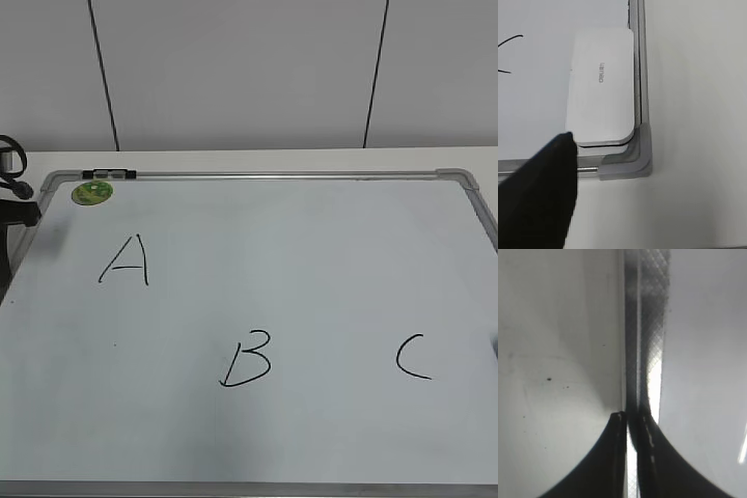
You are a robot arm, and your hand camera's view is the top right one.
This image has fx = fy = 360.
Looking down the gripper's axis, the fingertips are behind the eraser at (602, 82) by 21.2 centimetres.
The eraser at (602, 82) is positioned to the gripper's left.
